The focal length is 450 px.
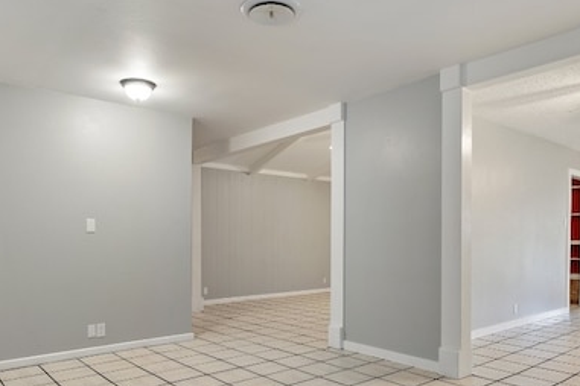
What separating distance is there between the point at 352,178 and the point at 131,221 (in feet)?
7.51

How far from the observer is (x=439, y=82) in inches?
154

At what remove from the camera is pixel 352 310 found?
14.7 ft

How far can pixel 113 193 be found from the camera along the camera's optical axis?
15.0 ft

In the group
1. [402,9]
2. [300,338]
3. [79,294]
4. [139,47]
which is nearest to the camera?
[402,9]

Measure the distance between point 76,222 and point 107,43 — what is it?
183cm

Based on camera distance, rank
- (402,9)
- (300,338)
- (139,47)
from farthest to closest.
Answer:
1. (300,338)
2. (139,47)
3. (402,9)

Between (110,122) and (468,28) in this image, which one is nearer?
(468,28)

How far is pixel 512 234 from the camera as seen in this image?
5726 millimetres

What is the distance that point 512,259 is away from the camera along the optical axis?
5676mm

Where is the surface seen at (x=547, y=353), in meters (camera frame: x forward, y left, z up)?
(4.31, -2.57, -1.61)

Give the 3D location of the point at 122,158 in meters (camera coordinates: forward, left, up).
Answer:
(4.67, 1.68, 0.33)

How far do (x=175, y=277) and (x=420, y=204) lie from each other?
8.77 feet

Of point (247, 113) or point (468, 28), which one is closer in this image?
point (468, 28)

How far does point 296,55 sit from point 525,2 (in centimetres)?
155

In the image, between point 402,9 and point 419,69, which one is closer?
point 402,9

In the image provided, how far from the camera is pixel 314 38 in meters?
3.25

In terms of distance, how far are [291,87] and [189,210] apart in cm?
178

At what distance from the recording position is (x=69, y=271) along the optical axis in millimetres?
4244

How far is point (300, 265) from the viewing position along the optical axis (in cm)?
924

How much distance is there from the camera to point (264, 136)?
574 centimetres

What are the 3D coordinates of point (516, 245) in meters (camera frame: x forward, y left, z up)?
(5.78, -2.96, -0.69)

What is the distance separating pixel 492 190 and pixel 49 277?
16.1 ft
